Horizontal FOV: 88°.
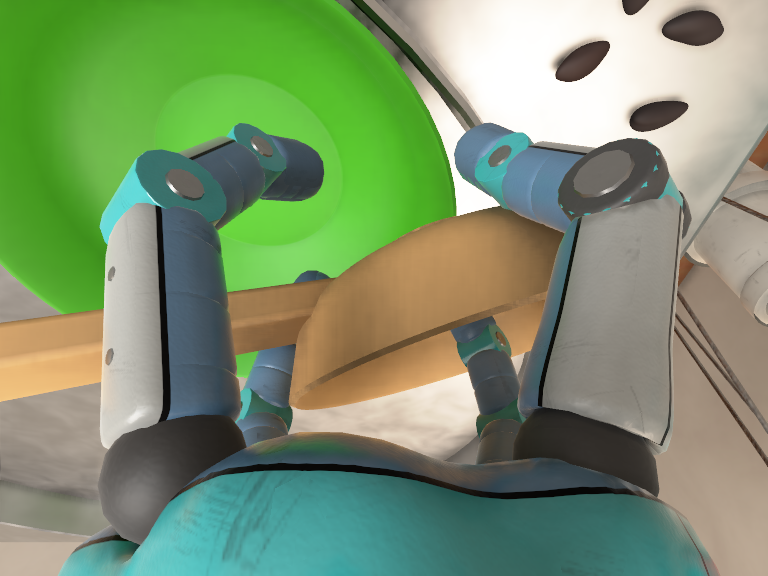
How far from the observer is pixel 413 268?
3.33 inches

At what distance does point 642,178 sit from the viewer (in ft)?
0.18

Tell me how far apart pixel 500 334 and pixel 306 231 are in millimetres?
207

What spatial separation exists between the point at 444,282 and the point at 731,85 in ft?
0.98

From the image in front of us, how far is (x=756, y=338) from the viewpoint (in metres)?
1.16

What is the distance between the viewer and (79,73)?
21.2cm

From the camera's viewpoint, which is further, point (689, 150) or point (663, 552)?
point (689, 150)

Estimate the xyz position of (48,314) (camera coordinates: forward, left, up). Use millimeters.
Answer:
(380, 323, -26)

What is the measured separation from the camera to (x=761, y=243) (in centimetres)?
56.2

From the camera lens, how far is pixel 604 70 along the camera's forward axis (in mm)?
246

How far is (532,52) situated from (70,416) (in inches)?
25.38

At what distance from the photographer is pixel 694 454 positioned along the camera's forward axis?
1.39 m

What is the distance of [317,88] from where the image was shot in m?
0.23

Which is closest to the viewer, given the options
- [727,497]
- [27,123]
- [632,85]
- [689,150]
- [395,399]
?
[27,123]

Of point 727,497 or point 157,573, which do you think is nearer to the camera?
point 157,573

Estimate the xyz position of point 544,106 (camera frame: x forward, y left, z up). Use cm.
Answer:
(26.0, -10.6, 12.0)

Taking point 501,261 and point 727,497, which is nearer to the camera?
point 501,261

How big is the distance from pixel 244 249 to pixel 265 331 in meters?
0.23

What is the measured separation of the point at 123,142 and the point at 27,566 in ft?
7.50

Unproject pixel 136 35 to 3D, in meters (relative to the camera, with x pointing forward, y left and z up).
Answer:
(0.204, 0.128, 0.131)

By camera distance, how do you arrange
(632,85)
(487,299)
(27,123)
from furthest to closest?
(632,85) → (27,123) → (487,299)

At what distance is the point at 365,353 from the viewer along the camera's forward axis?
0.08m

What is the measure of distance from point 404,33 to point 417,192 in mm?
86
